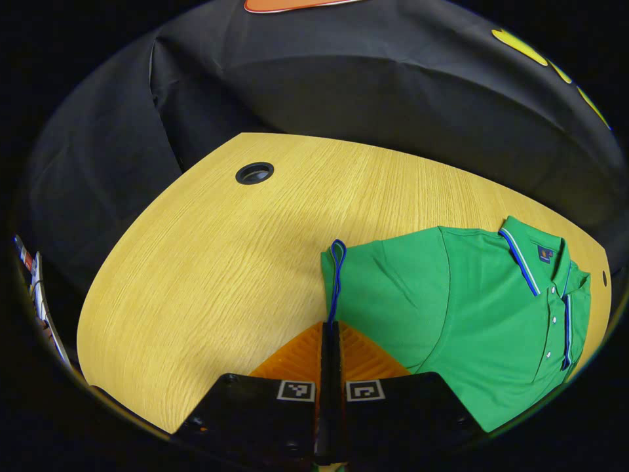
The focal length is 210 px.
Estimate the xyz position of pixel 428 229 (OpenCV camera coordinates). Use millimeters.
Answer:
(114, -8, 188)

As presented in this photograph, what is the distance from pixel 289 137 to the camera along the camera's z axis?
31.4 cm

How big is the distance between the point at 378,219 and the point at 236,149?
0.861 feet

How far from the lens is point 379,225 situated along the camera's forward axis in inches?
7.65

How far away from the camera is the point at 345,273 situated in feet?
0.543

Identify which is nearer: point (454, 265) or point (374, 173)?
point (454, 265)

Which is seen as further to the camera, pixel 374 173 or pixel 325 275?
pixel 374 173

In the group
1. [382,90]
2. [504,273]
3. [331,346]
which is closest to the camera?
[331,346]

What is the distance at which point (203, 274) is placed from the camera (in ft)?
0.553

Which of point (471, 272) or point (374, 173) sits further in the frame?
point (374, 173)

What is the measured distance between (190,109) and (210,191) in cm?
28.6

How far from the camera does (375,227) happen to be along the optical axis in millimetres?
193

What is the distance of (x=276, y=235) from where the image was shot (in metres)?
0.192

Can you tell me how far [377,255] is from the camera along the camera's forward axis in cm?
17.4

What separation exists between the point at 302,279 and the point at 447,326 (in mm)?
127

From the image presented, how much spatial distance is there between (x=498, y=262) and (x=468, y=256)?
0.041 meters

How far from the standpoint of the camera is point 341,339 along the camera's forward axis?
11.2 cm

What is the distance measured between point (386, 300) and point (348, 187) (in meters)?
0.146

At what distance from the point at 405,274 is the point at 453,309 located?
0.181 feet

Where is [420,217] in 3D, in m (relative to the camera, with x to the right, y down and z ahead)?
(0.111, -0.022, 0.198)

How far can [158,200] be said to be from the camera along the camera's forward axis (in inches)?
9.45

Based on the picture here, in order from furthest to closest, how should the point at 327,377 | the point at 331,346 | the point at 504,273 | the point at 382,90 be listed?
the point at 382,90, the point at 504,273, the point at 331,346, the point at 327,377

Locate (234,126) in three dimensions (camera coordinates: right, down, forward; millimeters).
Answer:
(-165, -246, 343)
